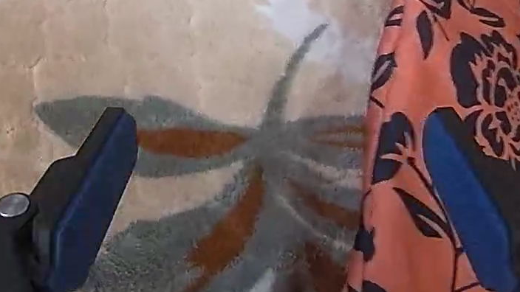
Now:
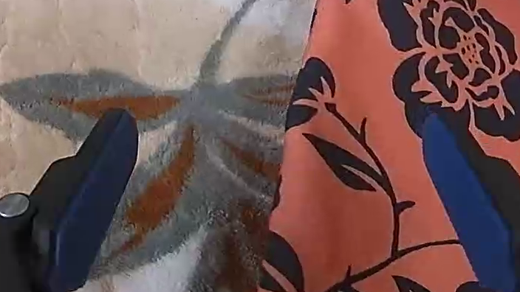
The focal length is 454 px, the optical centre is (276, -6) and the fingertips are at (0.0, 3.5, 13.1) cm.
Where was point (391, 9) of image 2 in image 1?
[460, 68]
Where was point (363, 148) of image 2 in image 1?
[434, 199]
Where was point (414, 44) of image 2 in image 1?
[474, 102]
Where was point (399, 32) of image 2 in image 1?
[464, 90]
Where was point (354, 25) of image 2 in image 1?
[430, 82]
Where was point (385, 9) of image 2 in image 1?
[455, 68]
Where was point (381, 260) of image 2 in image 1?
out of view
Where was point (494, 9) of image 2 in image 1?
out of view
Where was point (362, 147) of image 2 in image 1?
[434, 199]
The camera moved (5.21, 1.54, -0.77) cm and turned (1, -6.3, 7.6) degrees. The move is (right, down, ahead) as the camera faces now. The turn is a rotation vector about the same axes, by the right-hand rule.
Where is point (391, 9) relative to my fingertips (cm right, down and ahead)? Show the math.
Same point in image 1: (460, 68)
Lens distortion: too large to triangulate
Depth by eye ≈ 16.9 cm
Right of the camera = (x - centre x) * depth / focal length = (391 - 276) * 16.9 / 454 = 4.3 cm
Down from the camera = (y - centre y) * depth / focal length = (9 - (-6)) * 16.9 / 454 = 0.6 cm
Offset = (right, down, depth) - fingertips = (4.3, 0.6, 16.9) - (0.0, 3.5, 13.1) = (4.3, -2.9, 3.8) cm
Would the fingertips close on that exact spot? no
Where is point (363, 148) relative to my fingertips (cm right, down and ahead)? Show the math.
Same point in image 1: (434, 199)
Lens distortion: too large to triangulate
Depth by eye ≈ 14.3 cm
Right of the camera ≈ 2.9 cm
Down from the camera ≈ 5.1 cm
Offset = (right, down, depth) - fingertips = (2.9, 5.1, 14.3) - (0.0, 3.5, 13.1) = (2.9, 1.6, 1.2) cm
Would the fingertips close on that exact spot? no
